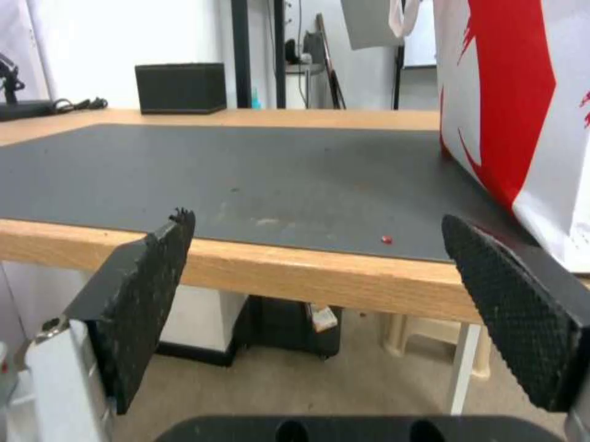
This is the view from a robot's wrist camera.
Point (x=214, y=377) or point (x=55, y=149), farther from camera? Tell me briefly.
Point (x=214, y=377) is the farther one.
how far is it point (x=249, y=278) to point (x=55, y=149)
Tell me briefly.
~0.50 m
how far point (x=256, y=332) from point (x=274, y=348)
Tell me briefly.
My estimate is 0.09 m.
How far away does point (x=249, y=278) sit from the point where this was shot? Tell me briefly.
About 0.26 m from the camera.
